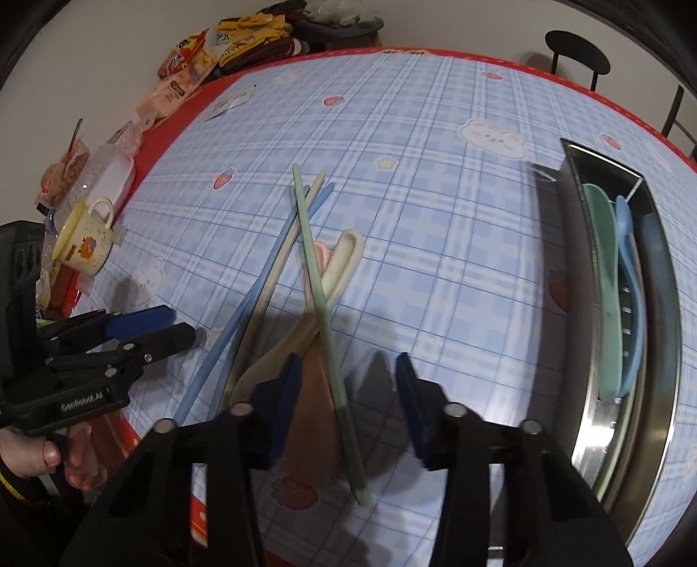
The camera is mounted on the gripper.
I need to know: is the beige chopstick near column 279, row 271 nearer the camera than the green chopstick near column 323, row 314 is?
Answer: No.
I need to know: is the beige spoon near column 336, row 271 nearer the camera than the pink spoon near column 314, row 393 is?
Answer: No.
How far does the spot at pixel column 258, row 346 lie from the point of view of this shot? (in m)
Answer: 0.167
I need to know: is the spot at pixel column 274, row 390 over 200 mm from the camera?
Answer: No.
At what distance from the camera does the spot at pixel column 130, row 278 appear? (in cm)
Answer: 23.8
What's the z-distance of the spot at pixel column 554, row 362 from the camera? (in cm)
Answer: 11.8
